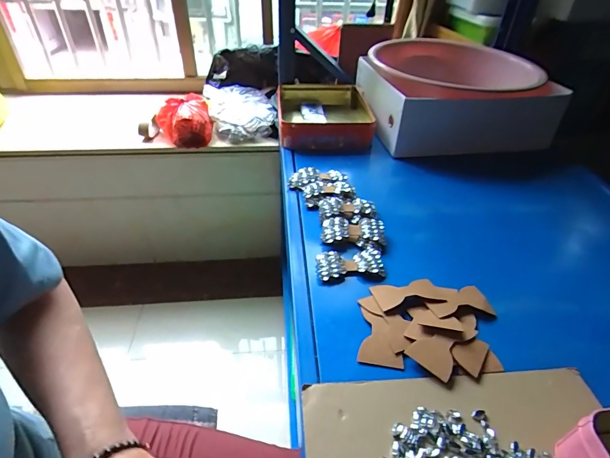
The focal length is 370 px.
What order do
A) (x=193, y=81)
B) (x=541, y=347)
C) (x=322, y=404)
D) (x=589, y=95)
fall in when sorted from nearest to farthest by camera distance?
(x=322, y=404)
(x=541, y=347)
(x=589, y=95)
(x=193, y=81)

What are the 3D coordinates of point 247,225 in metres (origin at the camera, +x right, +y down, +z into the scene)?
(-0.221, -0.012, 1.432)

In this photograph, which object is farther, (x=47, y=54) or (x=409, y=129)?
(x=47, y=54)

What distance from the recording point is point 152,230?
54.47 inches

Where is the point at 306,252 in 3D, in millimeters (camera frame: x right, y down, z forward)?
(2, 33, 535)

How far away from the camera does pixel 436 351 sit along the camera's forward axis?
0.40 metres

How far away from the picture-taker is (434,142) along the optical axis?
784mm

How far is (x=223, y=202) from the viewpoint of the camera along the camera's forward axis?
130.7 cm

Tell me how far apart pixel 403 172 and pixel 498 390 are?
0.46 metres

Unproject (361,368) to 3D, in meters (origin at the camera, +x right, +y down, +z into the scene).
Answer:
(0.059, 0.148, 0.393)

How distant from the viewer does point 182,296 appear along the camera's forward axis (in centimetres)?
132.6

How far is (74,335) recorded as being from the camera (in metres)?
0.29

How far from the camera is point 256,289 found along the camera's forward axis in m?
1.33

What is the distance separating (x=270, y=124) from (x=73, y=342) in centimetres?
101.6

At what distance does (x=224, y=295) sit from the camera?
52.15 inches

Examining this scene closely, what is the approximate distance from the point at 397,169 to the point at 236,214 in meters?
0.77

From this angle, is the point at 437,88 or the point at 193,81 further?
the point at 193,81

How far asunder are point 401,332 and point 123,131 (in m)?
1.50

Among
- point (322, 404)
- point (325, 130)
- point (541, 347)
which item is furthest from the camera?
point (325, 130)

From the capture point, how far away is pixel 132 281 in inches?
52.96

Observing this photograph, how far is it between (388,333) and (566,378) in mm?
186

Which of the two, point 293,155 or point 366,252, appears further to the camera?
point 293,155

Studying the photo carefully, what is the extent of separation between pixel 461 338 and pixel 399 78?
52.5 cm
